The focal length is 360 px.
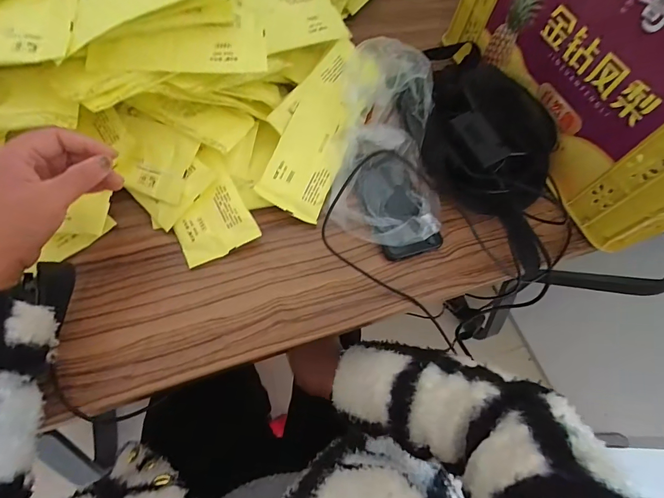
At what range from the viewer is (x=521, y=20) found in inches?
19.38

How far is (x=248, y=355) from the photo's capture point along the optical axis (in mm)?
375

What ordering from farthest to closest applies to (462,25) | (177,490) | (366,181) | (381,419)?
(462,25) → (366,181) → (381,419) → (177,490)

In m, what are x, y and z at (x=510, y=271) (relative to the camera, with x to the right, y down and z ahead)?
(0.223, 0.028, 0.454)

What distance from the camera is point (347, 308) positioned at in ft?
1.347

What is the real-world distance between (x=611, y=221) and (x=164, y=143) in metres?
0.555

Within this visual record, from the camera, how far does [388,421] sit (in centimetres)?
38.3

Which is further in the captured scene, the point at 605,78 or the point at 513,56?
the point at 513,56

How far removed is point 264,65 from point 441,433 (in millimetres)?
406

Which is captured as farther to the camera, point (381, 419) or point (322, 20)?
point (322, 20)

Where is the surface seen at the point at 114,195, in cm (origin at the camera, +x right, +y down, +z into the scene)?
(-25.2, -6.2, 42.2)

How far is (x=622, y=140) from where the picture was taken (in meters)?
0.421

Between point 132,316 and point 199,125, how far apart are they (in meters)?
0.222

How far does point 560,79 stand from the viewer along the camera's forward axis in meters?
0.465

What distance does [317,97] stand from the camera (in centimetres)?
47.1

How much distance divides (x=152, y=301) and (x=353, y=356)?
238mm

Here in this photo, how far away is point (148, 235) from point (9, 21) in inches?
9.01

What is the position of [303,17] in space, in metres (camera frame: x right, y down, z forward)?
(-0.036, -0.301, 0.473)

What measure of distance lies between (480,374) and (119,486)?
1.173ft

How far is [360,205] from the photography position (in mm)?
453

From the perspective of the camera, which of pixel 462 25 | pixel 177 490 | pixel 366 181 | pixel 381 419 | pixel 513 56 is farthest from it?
pixel 462 25

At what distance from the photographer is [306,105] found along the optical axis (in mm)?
465

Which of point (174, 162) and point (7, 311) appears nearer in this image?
point (7, 311)
